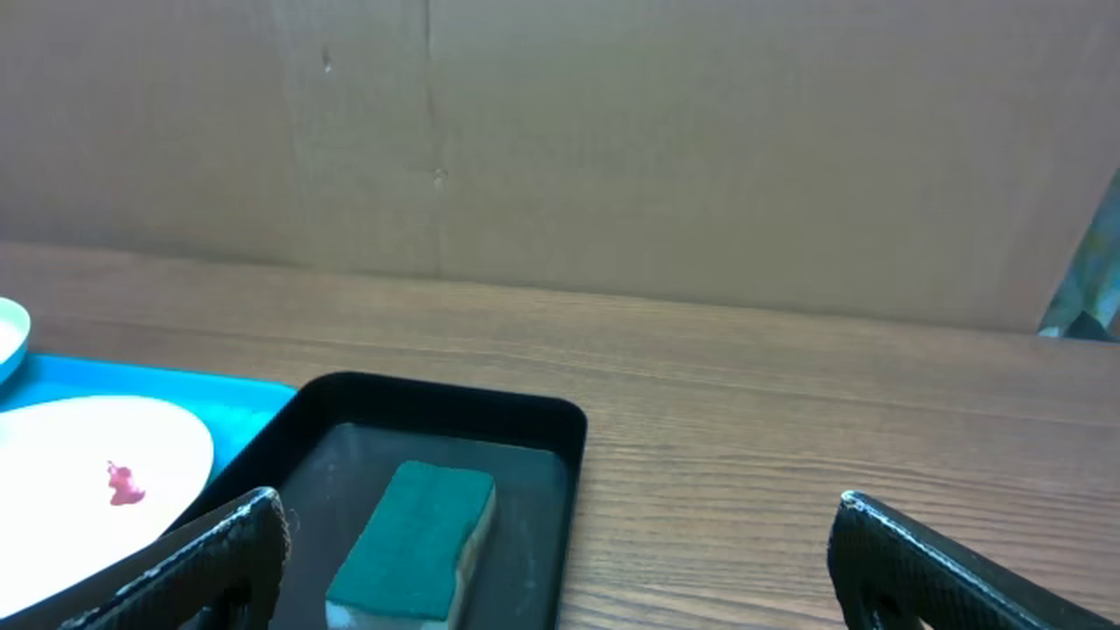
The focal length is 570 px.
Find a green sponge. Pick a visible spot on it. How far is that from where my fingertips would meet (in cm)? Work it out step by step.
Where the fingertips would meet: pixel (553, 521), depth ≈ 9.5 cm
Green sponge: pixel (403, 578), depth ≈ 25.5 cm
Ahead = object depth − fingertip depth = 25.5 − 9.5 = 16.0 cm
Right of the fingertips ≈ -6.8 cm
Down from the fingertips ≈ 8.5 cm
Distance = √(ahead² + right² + down²) = √(16.0² + (-6.8)² + 8.5²) = 19.4 cm
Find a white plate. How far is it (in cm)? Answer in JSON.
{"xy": [67, 532], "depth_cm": 29.5}
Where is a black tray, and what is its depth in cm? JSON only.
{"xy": [363, 422], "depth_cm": 39.4}
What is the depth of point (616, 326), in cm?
56.2
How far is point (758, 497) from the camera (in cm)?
35.9
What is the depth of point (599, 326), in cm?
56.0
